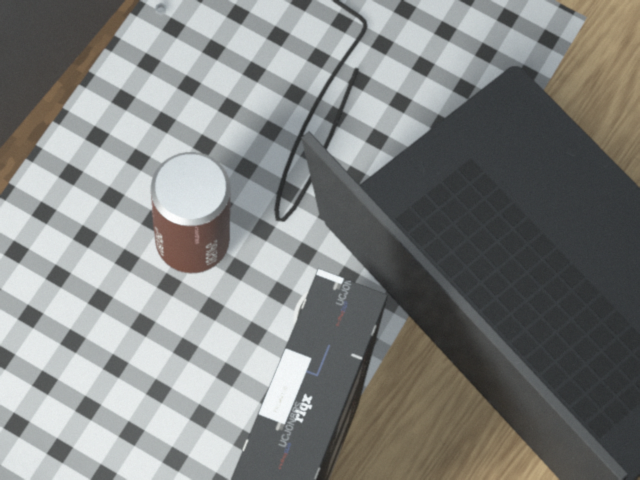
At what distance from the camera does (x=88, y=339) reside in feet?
5.005

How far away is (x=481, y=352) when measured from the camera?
137.6 cm

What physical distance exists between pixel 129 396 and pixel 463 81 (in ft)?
1.405

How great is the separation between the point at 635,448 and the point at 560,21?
41.9cm

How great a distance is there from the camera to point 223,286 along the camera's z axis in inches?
61.03

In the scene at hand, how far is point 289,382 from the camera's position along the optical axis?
48.21 inches

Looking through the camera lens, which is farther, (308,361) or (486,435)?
(486,435)

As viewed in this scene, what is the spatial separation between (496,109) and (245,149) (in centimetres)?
23.3

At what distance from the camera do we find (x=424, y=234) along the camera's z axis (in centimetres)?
156.5

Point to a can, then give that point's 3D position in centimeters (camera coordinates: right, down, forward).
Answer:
(191, 212), at (-10.5, -2.3, 144.3)

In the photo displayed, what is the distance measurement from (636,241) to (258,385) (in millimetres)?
362

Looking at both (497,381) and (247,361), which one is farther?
(247,361)

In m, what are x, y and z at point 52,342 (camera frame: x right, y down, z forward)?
(-0.231, 0.089, 1.523)

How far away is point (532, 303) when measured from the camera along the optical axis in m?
1.546

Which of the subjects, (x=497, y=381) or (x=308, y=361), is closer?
(x=308, y=361)

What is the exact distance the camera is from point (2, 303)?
1.533m

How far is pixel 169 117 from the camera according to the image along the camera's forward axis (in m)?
1.607

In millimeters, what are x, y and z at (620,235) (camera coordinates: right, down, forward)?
(269, -4, 1576)
